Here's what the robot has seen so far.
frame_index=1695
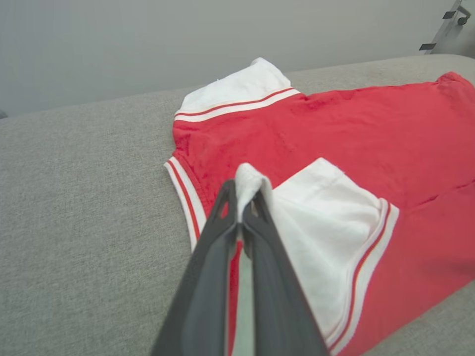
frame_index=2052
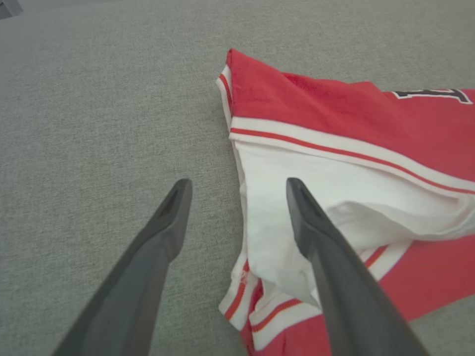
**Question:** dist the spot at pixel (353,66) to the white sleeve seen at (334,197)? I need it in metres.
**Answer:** 0.146

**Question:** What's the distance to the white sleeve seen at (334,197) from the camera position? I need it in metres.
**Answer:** 0.152

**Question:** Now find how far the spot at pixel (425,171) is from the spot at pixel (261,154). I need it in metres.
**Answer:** 0.111

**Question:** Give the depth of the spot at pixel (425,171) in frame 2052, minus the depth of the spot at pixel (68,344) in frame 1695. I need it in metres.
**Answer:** 0.022

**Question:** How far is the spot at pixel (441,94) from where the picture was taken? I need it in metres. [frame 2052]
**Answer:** 0.201

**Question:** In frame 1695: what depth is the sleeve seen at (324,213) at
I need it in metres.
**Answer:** 0.146

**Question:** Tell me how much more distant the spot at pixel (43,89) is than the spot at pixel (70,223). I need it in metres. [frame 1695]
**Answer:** 0.285

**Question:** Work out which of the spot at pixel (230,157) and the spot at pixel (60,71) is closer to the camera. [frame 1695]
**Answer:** spot at pixel (230,157)

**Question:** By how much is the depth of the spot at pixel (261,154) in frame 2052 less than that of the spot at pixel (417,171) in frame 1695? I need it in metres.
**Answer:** 0.080

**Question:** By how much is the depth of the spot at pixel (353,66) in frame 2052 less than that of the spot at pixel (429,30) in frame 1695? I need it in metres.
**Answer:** 0.462

